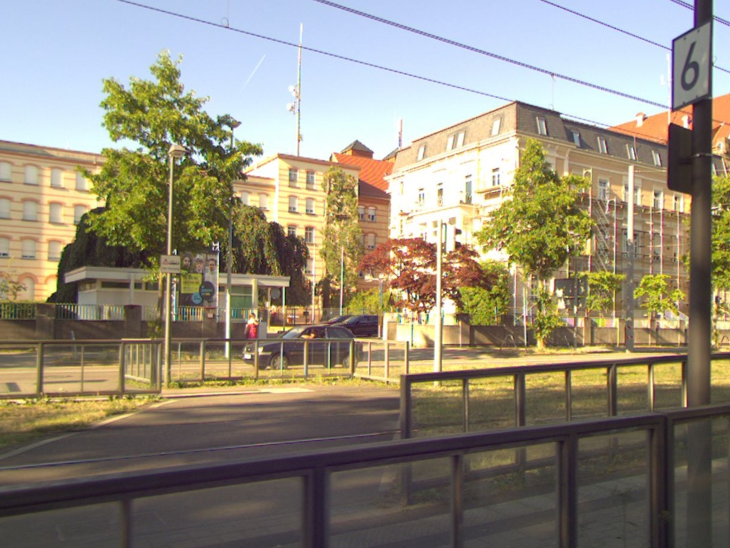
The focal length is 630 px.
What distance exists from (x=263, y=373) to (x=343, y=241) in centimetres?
5750

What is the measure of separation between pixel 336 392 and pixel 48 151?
7003 centimetres

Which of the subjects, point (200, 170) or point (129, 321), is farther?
point (129, 321)

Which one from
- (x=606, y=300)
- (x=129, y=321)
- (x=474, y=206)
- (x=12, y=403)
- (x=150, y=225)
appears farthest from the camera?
(x=606, y=300)

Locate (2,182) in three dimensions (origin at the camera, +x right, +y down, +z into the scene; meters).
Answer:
(-39.20, -9.41, 67.67)

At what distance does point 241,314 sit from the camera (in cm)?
3251

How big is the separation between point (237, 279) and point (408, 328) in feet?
31.8

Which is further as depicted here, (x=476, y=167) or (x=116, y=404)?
(x=476, y=167)

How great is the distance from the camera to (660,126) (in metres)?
3.48

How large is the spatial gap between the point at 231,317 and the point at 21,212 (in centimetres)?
5204

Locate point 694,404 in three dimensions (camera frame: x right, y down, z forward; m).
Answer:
(1.63, 0.62, 3.16)

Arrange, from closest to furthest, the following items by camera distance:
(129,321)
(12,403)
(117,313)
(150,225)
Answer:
(12,403) → (150,225) → (129,321) → (117,313)

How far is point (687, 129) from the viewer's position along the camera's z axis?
11.5 feet

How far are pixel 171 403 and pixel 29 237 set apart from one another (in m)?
69.2

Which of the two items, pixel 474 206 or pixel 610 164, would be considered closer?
pixel 474 206

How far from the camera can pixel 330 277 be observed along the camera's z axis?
2824 inches

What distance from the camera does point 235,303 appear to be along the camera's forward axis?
1127 inches

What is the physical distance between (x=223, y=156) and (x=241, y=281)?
12605mm

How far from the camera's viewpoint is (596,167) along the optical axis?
56354mm

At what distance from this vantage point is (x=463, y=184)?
5485cm

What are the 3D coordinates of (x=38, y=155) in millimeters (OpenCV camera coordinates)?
(-36220, -12603, 69656)

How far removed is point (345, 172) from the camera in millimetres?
75081

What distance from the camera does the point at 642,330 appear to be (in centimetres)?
4461
